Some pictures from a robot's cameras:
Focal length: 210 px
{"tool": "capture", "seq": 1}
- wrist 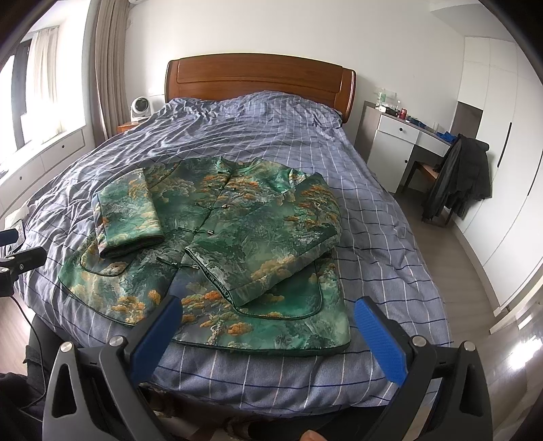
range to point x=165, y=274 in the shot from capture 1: 31.0 centimeters
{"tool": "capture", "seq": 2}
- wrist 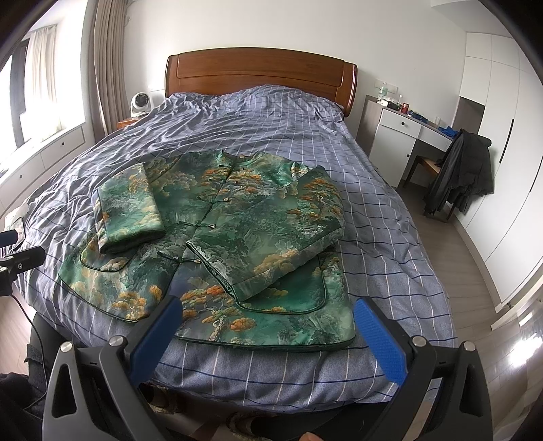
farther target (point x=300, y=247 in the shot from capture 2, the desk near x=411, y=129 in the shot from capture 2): the desk near x=411, y=129 in the shot from capture 2
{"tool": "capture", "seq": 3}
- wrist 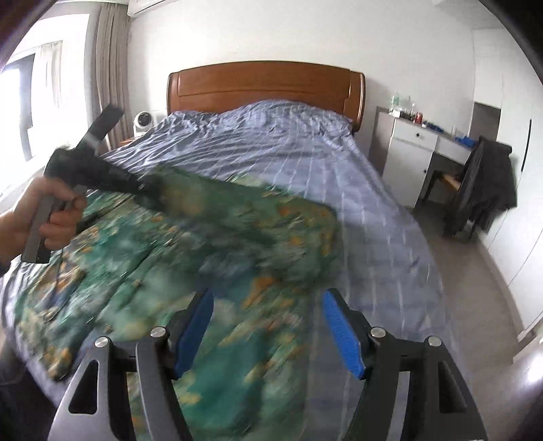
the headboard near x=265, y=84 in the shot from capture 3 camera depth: 143.2 centimeters
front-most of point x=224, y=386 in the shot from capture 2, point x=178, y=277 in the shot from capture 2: point x=224, y=386 in the shot from capture 2
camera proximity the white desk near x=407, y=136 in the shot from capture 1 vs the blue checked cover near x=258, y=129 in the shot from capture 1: the blue checked cover
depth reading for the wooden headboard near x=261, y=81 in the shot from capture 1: 151.4 centimeters
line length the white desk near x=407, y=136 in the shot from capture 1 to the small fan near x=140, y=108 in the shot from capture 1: 268.6 centimeters
